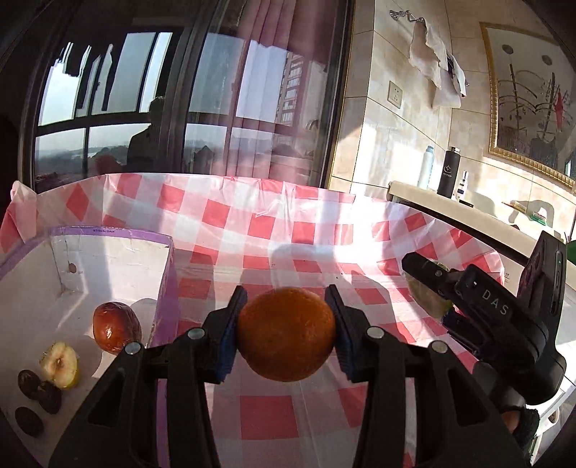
- Compare the depth of the spot at <220, 345> and the red-and-white checked tablecloth @ <266, 223>. Which is farther?
= red-and-white checked tablecloth @ <266, 223>
- Compare the depth of the spot at <292, 94> and the large red jujube @ <116, 327>. Which is farther?
= spot at <292, 94>
- Compare the depth of the spot at <189, 230> and the white bottle @ <426, 167>. Which is farther?
= white bottle @ <426, 167>
- Compare the depth of the spot at <346, 273> and the black bottle @ <448, 173>. Which is farther?
= black bottle @ <448, 173>
- Compare the depth of the spot at <318, 190> and the spot at <119, 347>. Which is farther?
= spot at <318, 190>
- how far away is the spot at <165, 171> from the camera in this shot
[inches] Leave out the unit.
= 19.3
